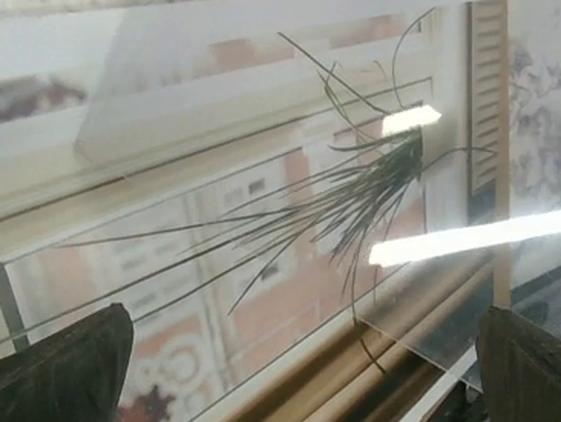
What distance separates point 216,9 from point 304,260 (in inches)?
4.99

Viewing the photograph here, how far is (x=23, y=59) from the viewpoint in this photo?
19.2 centimetres

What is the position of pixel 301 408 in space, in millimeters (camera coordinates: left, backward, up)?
(-11, -321, -108)

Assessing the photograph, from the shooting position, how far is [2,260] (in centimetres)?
19.6

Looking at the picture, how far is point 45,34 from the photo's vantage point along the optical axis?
0.643ft

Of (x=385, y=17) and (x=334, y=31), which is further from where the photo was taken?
(x=385, y=17)

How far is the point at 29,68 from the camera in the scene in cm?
19.4

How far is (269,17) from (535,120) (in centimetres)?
34.3

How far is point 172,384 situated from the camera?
253 millimetres

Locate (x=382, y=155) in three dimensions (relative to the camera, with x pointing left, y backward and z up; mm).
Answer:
(-59, -344, 31)

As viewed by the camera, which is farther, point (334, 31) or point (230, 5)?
point (334, 31)

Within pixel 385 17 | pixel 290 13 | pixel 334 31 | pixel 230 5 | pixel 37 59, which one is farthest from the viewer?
pixel 385 17

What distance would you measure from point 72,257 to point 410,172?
22.1cm

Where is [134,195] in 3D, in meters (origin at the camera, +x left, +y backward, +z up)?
(0.053, -0.226, 0.005)

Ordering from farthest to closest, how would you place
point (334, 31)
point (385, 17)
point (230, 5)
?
point (385, 17) > point (334, 31) > point (230, 5)

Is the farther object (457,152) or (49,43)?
(457,152)

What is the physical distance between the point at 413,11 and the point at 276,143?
0.438 feet

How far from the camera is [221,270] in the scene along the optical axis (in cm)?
26.4

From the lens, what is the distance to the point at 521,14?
461 mm

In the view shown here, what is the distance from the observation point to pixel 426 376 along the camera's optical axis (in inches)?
16.98

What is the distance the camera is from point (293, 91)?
0.922 ft

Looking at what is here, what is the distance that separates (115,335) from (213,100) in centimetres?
13.1

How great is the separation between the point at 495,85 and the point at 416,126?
0.117m
